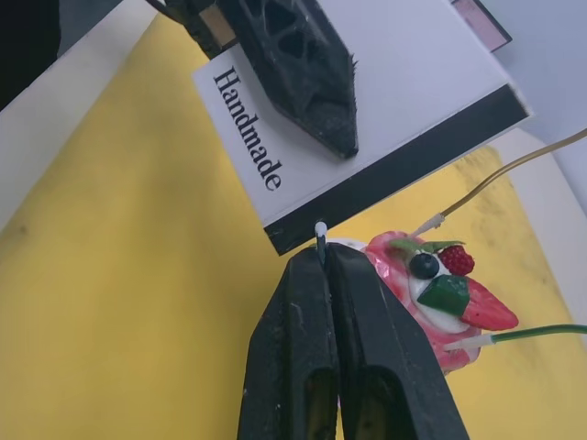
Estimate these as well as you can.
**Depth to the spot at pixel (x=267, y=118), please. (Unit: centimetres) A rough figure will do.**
12 centimetres

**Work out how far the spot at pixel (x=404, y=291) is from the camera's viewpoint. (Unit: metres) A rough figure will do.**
0.18 metres

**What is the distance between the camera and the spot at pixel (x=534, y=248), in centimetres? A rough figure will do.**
44 centimetres

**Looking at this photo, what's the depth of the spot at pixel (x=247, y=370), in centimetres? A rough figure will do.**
6 centimetres

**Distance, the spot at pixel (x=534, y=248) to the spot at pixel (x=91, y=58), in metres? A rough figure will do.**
0.51 metres

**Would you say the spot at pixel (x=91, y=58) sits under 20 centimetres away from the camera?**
no

